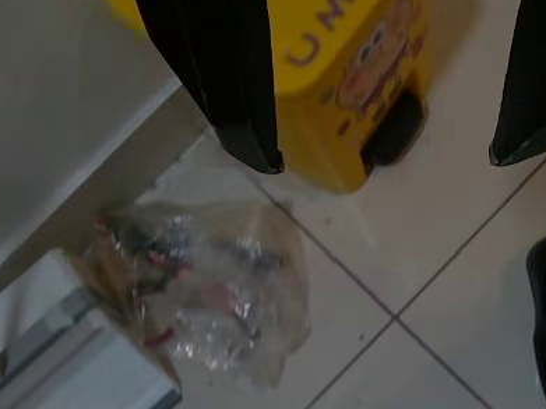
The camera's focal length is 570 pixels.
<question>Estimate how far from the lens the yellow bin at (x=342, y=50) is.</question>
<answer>I'd say 438 mm.</answer>
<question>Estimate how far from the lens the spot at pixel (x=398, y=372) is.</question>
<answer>I'd say 617 mm.</answer>
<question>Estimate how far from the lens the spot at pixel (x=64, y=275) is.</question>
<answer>I'd say 696 mm.</answer>
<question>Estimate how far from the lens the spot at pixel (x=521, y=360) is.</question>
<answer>I'd say 584 mm.</answer>
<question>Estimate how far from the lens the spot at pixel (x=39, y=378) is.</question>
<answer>I'd say 661 mm.</answer>
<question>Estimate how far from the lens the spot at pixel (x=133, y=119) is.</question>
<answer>I'd say 699 mm.</answer>
